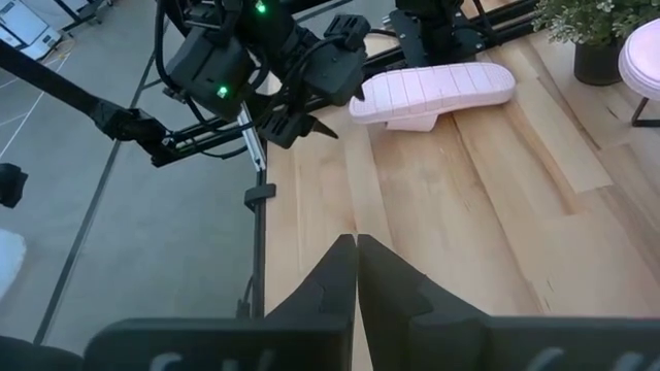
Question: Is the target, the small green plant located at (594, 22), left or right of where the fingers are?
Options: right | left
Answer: right

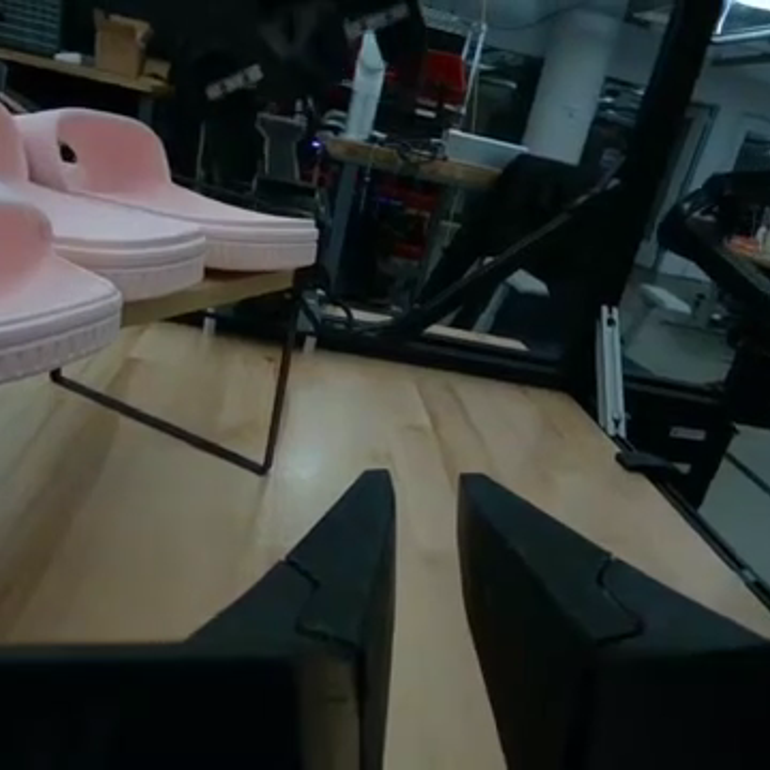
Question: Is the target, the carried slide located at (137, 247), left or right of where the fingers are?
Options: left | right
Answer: left

